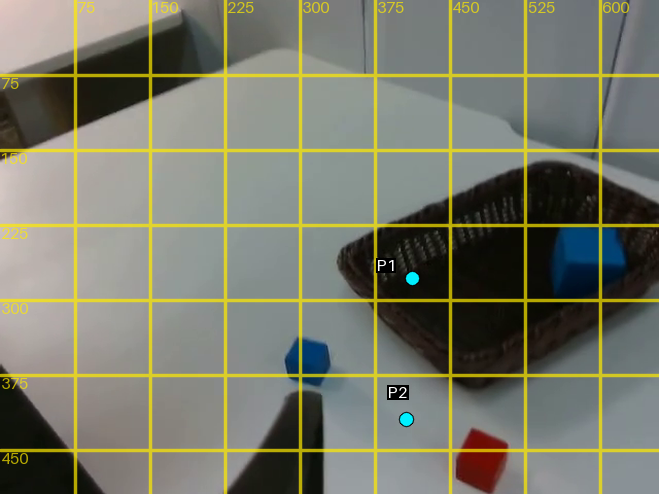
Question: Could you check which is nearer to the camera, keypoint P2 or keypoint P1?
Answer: keypoint P2

